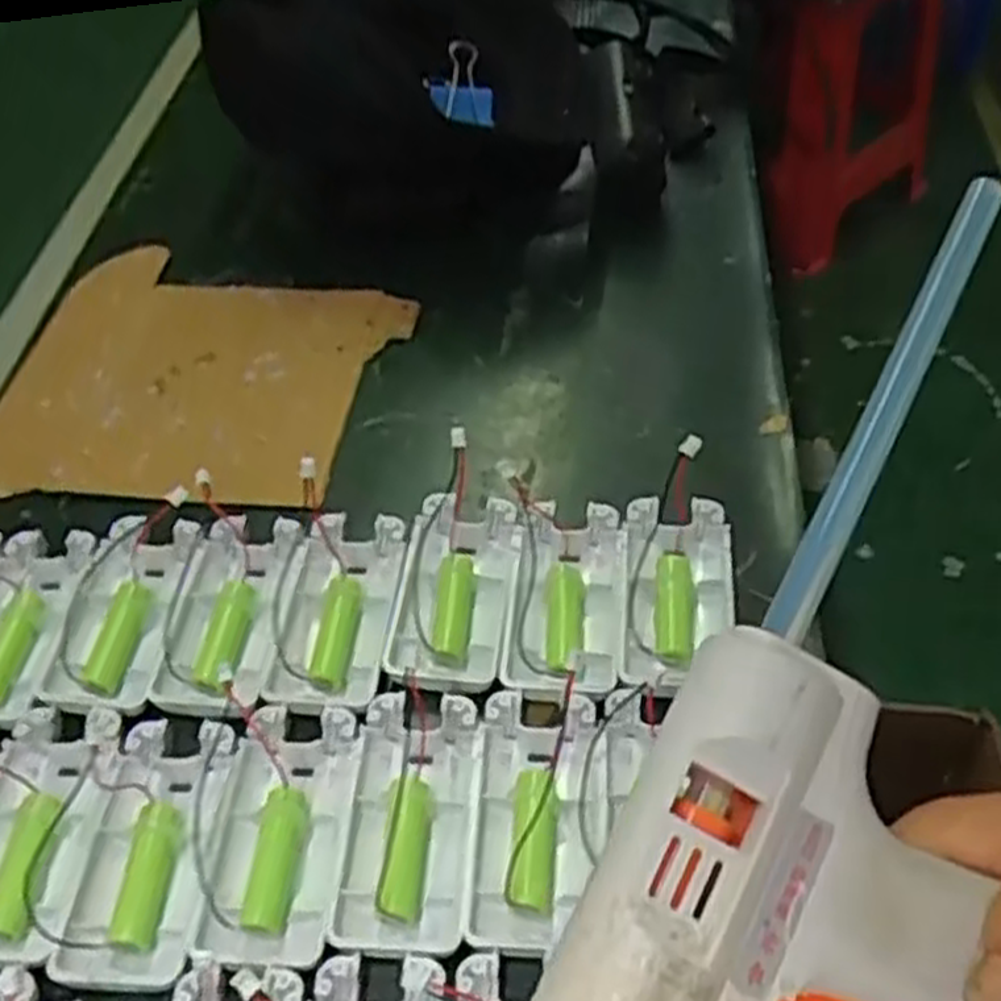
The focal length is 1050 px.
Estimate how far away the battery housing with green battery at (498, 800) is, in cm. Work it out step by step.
Opposite edges: (520, 693), (501, 952)
True span ≈ 9.2 cm
Apparent span = √((520 − 501)² + (952 − 693)²) = 260 px
Depth = focal length × true span / apparent span = 1050 × 9.2 / 260 = 37.2 cm
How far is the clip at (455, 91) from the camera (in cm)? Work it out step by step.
Opposite edges: (454, 39), (486, 128)
True span ≈ 5.0 cm
Apparent span = √((486 − 454)² + (128 − 39)²) = 95 px
Depth = focal length × true span / apparent span = 1050 × 5.0 / 95 = 55.3 cm
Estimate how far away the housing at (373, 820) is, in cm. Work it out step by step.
Opposite edges: (400, 693), (379, 956)
True span ≈ 9.3 cm
Apparent span = √((400 − 379)² + (956 − 693)²) = 264 px
Depth = focal length × true span / apparent span = 1050 × 9.3 / 264 = 37.0 cm
